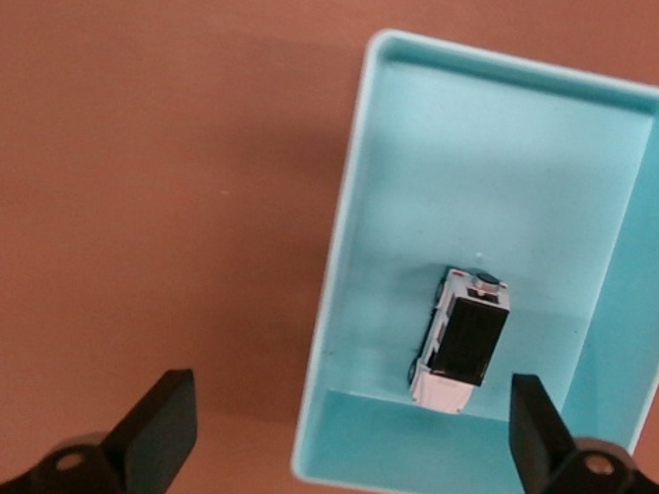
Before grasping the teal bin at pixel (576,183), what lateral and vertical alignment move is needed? right by 0.163 m; up by 0.035 m
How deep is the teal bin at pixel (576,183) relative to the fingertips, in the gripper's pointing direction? 0.277 m
